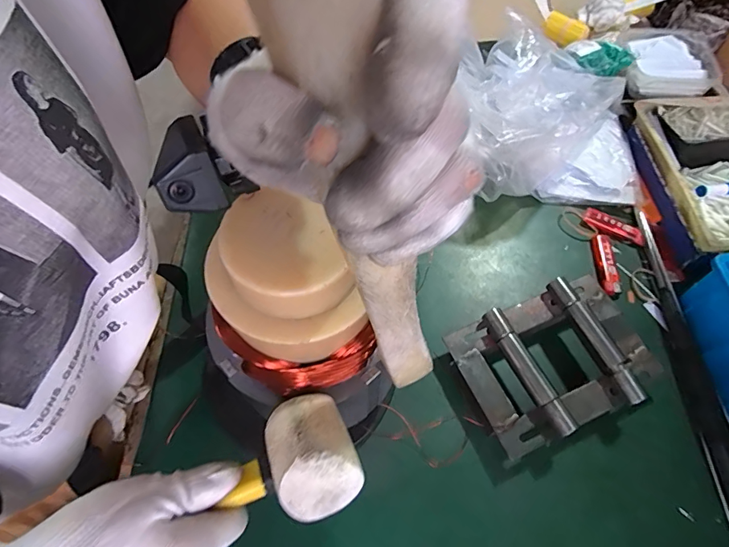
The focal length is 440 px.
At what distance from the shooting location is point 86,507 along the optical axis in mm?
212

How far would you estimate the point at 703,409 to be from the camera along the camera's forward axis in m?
0.454

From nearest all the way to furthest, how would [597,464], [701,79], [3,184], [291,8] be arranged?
[291,8] < [3,184] < [597,464] < [701,79]

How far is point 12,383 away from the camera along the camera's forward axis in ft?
0.622

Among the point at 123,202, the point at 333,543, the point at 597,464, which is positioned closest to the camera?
the point at 123,202

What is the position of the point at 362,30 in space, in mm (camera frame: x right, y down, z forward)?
(0, -56, 101)

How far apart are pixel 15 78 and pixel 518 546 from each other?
19.12 inches

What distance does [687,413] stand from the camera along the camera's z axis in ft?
1.486

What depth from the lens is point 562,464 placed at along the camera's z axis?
43.3cm

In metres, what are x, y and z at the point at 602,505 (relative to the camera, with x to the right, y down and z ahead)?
(0.228, 0.222, 0.418)

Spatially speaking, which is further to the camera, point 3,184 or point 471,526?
point 471,526

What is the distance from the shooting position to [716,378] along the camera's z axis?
1.530 feet

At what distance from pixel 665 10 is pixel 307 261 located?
977 mm

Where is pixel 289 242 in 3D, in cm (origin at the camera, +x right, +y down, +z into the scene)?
(-4.3, -1.8, 25.3)

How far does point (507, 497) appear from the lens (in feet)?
1.374

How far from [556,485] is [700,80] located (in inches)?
26.44

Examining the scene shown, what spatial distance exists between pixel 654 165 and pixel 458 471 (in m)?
0.481

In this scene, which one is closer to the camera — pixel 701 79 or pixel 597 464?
pixel 597 464

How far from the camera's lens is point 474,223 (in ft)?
1.910

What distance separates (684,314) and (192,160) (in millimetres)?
552

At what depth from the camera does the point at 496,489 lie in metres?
0.421

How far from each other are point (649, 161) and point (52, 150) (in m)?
0.672
